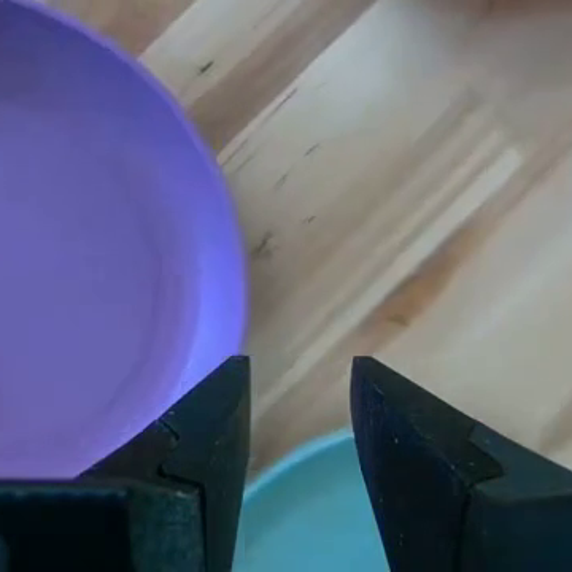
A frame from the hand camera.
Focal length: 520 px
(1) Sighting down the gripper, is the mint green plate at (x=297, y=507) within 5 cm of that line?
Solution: no
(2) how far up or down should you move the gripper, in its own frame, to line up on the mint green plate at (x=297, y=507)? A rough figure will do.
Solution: down 4 in
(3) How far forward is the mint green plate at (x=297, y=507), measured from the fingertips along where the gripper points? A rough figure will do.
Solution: approx. 3 in
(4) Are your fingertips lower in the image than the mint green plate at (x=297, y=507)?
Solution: no
